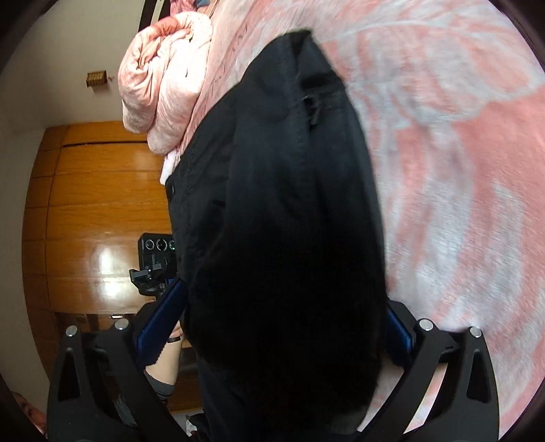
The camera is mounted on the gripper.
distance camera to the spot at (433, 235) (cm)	7
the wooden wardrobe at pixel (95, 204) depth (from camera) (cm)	165
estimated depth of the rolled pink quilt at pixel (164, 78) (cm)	55
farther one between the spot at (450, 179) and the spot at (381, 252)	spot at (381, 252)
